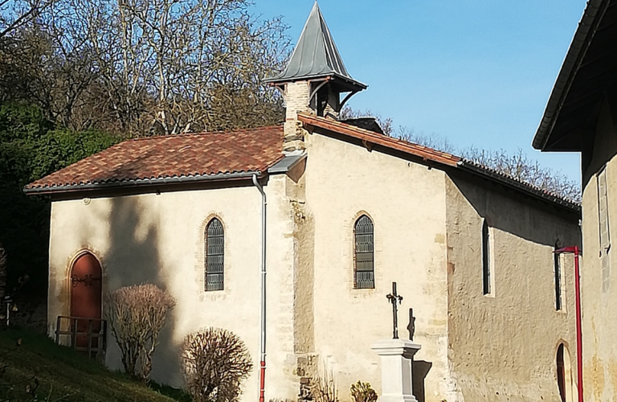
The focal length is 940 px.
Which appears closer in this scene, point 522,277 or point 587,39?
point 587,39

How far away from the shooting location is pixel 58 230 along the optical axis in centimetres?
2328

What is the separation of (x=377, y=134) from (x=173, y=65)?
16898mm

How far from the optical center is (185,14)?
35344 mm

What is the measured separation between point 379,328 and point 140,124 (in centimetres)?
1933

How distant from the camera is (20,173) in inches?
1056

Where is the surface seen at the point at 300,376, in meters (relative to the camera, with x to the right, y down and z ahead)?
(-0.16, 3.76, 20.20)

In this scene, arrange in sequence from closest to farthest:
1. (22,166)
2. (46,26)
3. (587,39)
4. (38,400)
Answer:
1. (587,39)
2. (38,400)
3. (22,166)
4. (46,26)

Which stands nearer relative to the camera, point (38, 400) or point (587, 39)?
point (587, 39)

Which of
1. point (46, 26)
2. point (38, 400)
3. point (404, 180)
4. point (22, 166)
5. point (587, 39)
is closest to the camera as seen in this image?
point (587, 39)

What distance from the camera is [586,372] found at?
1301 cm

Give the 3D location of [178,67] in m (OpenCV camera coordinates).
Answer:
(-4.89, -5.04, 35.53)

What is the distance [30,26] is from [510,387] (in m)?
22.3

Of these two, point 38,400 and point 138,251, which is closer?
point 38,400

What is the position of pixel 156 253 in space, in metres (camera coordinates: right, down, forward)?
(-3.55, 1.23, 22.00)

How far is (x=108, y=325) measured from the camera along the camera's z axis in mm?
22234

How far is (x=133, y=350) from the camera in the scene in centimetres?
2023

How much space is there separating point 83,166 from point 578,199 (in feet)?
105

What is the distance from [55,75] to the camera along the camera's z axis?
3566 cm

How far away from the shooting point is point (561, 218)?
25.0m

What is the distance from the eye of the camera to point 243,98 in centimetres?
3559

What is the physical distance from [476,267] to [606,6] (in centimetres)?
1330

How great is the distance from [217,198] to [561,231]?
9.42 m
